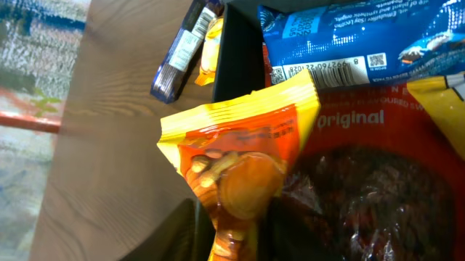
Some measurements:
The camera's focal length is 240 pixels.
Prompt: If grasping right here misses the yellow cheese packet at pixel 438,91, should the retry be further to the left or right in the camera view?
Response: Right.

Prompt: Tapping the dark blue snack packet at pixel 373,42 on its left edge sends it which way, away from the centre or toward the centre of the image?
Response: Away from the centre.

Prompt: In a selfie-style mirrored version of this photo, is the yellow cheese packet at pixel 438,91 on the right side?
Response: No.

Prompt: Turn the image a quarter turn anticlockwise: which of the dark blue snack packet at pixel 373,42 or the peanut-butter packet at pixel 231,143 is then nearer the right-hand edge?
Response: The peanut-butter packet.

Prompt: From the camera's viewpoint, would 'go left of the peanut-butter packet at pixel 231,143' be a good hint for finding the dark blue snack packet at pixel 373,42?
Response: No.

Prompt: In pixel coordinates with the origin at the top-left and y increasing downward, which has the larger y value: the dark blue snack packet at pixel 373,42 or the yellow cheese packet at pixel 438,91?
Response: The yellow cheese packet.

